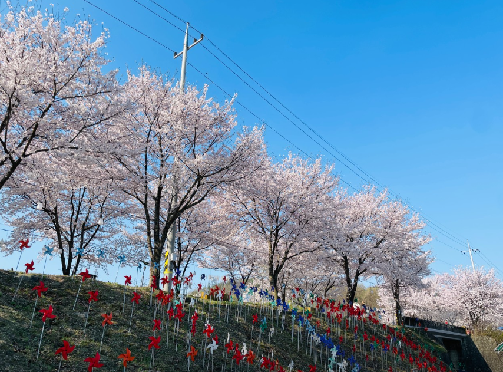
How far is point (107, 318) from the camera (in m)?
6.895
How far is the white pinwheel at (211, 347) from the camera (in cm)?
766.0
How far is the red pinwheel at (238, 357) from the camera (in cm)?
765.2
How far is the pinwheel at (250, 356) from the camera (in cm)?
804.7
